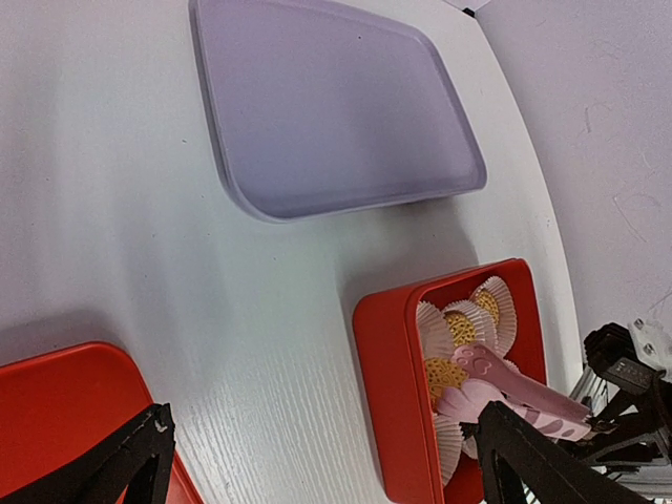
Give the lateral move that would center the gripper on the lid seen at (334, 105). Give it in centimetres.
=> 0.7 cm to the right
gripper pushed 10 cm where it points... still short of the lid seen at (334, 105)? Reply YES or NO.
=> YES
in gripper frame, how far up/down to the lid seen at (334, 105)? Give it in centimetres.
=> 7.3 cm up
